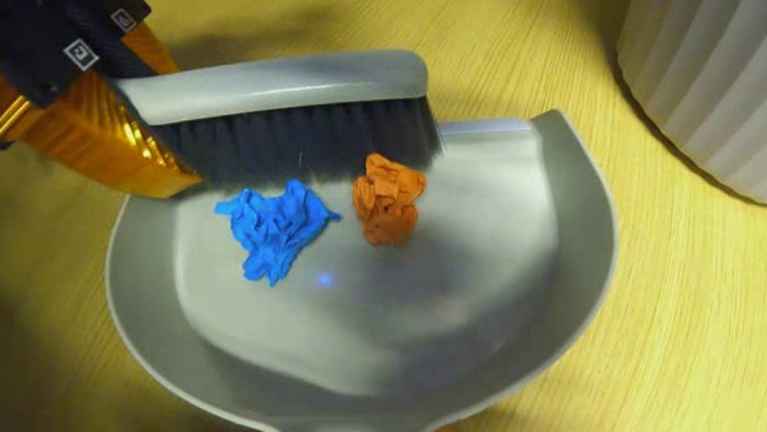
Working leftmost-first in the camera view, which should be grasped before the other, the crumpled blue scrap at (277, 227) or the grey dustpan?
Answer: the crumpled blue scrap
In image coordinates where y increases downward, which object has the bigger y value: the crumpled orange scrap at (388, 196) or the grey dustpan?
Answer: the grey dustpan
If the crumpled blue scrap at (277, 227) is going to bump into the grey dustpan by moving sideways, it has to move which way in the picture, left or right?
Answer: right
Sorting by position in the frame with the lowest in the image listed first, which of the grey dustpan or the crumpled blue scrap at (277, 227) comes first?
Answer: the grey dustpan
